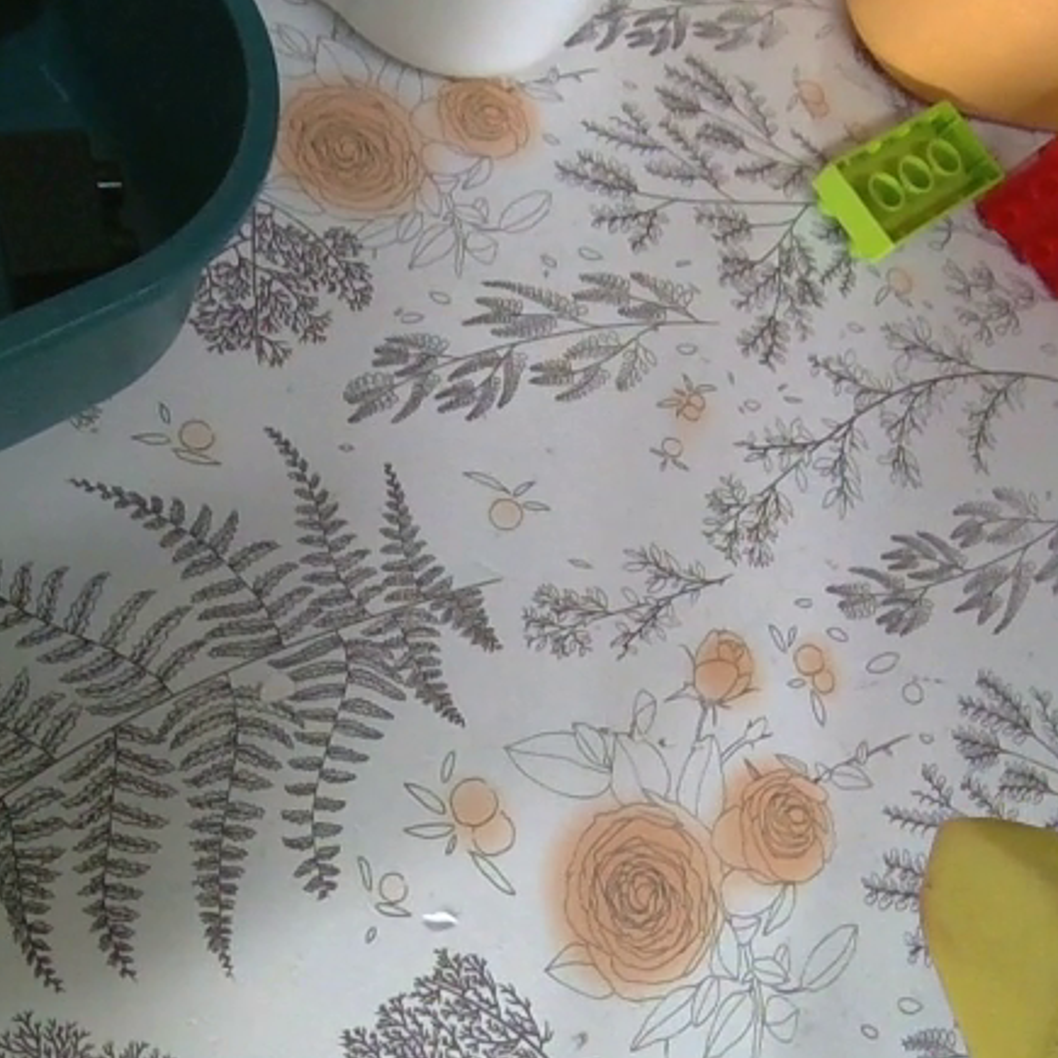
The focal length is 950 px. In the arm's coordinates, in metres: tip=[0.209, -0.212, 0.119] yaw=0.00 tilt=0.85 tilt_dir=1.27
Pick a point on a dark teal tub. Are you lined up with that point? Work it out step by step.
Dark teal tub: at (149, 54)
Going straight down, the gripper lands at: (278, 879)
Offset right in the image ≈ -0.041 m
Offset up in the image ≈ 0.158 m
Image right, in the arm's axes = (cos(yaw), sin(yaw)) = (cos(0.00), sin(0.00)) = (1.000, 0.000)
Image up, in the arm's axes = (-sin(yaw), cos(yaw)) = (0.000, 1.000)
Move = offset right * image right + offset up * image up = -0.041 * (1.000, 0.000) + 0.158 * (0.000, 1.000) = (-0.041, 0.158) m
Goal = tip + move = (0.209, -0.212) + (-0.041, 0.158) = (0.168, -0.054) m
Length of the move = sqrt((-0.041)^2 + 0.158^2) = 0.163 m
Lined up (within 0.02 m)? 0.163 >= 0.02, so no
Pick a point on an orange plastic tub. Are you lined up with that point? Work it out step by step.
Orange plastic tub: at (1042, 37)
Going straight down, the gripper lands at: (278, 879)
Offset right in the image ≈ 0.206 m
Offset up in the image ≈ 0.232 m
Image right, in the arm's axes = (cos(yaw), sin(yaw)) = (cos(0.00), sin(0.00)) = (1.000, 0.000)
Image up, in the arm's axes = (-sin(yaw), cos(yaw)) = (0.000, 1.000)
Move = offset right * image right + offset up * image up = 0.206 * (1.000, 0.000) + 0.232 * (0.000, 1.000) = (0.206, 0.232) m
Goal = tip + move = (0.209, -0.212) + (0.206, 0.232) = (0.415, 0.020) m
Length of the move = sqrt(0.206^2 + 0.232^2) = 0.310 m
Lined up (within 0.02 m)? 0.310 >= 0.02, so no
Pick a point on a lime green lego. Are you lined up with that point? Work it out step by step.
Lime green lego: at (927, 166)
Going straight down, the gripper lands at: (278, 879)
Offset right in the image ≈ 0.188 m
Offset up in the image ≈ 0.205 m
Image right, in the arm's axes = (cos(yaw), sin(yaw)) = (cos(0.00), sin(0.00)) = (1.000, 0.000)
Image up, in the arm's axes = (-sin(yaw), cos(yaw)) = (0.000, 1.000)
Move = offset right * image right + offset up * image up = 0.188 * (1.000, 0.000) + 0.205 * (0.000, 1.000) = (0.188, 0.205) m
Goal = tip + move = (0.209, -0.212) + (0.188, 0.205) = (0.397, -0.007) m
Length of the move = sqrt(0.188^2 + 0.205^2) = 0.278 m
Lined up (within 0.02 m)? 0.278 >= 0.02, so no
